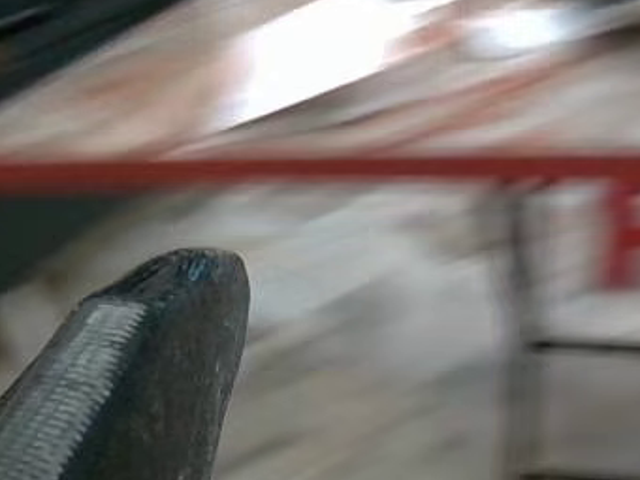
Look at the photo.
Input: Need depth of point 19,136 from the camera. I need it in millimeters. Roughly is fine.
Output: The depth is 450 millimetres.
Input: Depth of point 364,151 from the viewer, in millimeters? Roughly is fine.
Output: Point 364,151 sits about 354 millimetres away.
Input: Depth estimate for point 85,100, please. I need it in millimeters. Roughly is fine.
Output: Looks like 479 millimetres.
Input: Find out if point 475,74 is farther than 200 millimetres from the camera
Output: yes
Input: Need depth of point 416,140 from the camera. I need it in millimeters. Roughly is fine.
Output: Approximately 347 millimetres.
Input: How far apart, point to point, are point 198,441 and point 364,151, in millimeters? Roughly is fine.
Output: My estimate is 274 millimetres.
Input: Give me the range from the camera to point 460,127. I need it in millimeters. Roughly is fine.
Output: 341 millimetres from the camera.
